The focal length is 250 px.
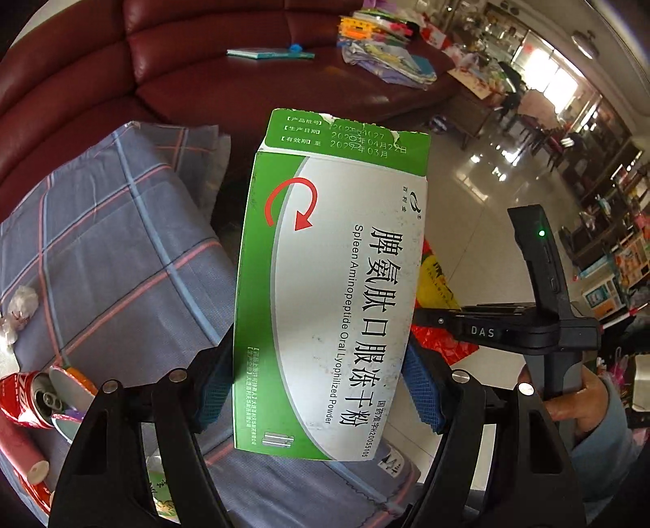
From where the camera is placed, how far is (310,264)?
0.308 feet

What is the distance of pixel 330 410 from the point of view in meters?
0.094

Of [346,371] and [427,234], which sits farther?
[427,234]

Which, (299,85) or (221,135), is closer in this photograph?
(221,135)

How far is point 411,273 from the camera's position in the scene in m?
0.095

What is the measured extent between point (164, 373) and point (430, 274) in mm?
241

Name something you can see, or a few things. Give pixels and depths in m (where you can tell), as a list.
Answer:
- book (268, 53): 0.611 m
- dark red leather sofa (81, 81)
- plaid-covered table (114, 252): 0.203 m
- red soda can (29, 400)

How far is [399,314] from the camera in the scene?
9.5 cm

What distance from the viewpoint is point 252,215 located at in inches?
3.69

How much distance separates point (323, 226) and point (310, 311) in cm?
3.3

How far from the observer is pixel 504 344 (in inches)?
4.69

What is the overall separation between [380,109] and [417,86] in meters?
0.342

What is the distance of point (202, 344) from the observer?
18.8 cm

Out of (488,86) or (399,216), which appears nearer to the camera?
(399,216)

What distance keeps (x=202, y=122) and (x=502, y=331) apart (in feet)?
1.904

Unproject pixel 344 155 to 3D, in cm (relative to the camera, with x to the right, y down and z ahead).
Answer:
(1.1, -4.3, 9.3)

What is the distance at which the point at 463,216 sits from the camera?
1107 mm

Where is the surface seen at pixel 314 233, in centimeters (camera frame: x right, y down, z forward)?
(-0.1, -1.2, 9.4)
